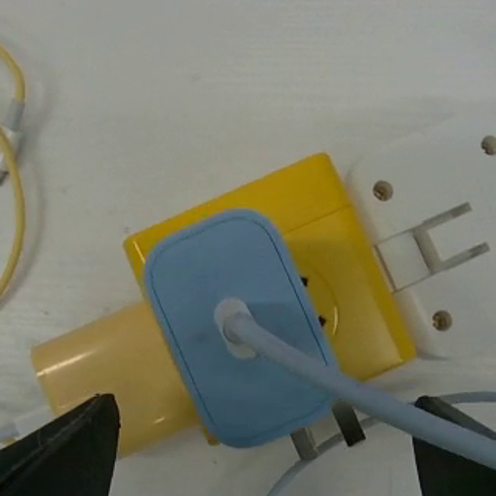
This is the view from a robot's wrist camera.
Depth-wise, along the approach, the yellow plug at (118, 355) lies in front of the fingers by 3 cm.
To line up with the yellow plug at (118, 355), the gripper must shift left.
